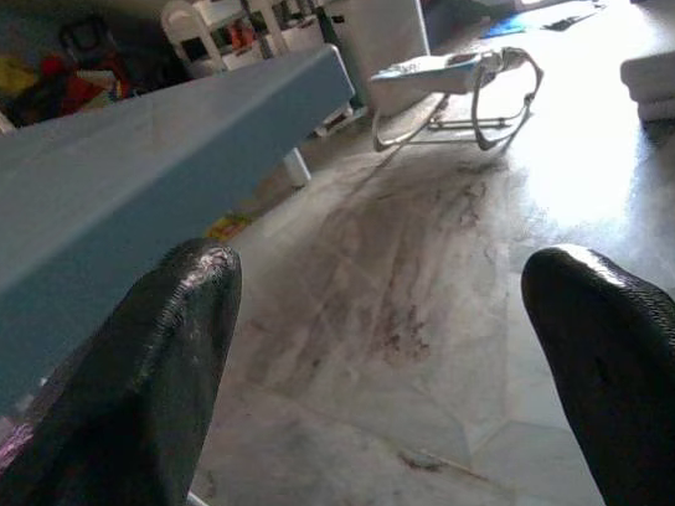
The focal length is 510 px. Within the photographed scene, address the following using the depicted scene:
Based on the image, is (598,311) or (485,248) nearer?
(598,311)

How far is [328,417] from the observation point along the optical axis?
3.357ft

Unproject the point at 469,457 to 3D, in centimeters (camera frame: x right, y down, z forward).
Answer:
(22.5, 34.6, 85.6)

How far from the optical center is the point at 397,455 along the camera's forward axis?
0.904 m

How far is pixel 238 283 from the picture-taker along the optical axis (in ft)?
0.327

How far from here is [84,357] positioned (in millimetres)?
63

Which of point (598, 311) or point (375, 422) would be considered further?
point (375, 422)

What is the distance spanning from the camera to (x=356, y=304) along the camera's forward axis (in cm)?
127.7

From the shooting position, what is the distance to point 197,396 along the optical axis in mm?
77

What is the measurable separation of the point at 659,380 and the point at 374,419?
3.179ft

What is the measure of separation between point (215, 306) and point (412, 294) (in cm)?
116.9

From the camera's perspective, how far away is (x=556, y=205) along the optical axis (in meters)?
1.319

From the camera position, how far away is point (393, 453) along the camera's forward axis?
0.910 meters

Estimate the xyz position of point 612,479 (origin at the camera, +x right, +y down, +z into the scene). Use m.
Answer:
(0.041, 0.034, 0.075)

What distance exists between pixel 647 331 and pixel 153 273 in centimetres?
7.3

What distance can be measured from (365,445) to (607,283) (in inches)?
36.76

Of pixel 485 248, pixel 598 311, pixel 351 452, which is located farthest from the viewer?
pixel 485 248

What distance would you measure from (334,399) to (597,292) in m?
1.025

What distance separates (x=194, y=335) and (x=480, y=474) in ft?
2.858

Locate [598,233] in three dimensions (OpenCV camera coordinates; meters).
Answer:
(0.623, -0.046, 1.172)

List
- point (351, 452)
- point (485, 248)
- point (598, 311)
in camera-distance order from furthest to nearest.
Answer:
point (485, 248), point (351, 452), point (598, 311)

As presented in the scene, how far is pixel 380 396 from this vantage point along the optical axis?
1.020m
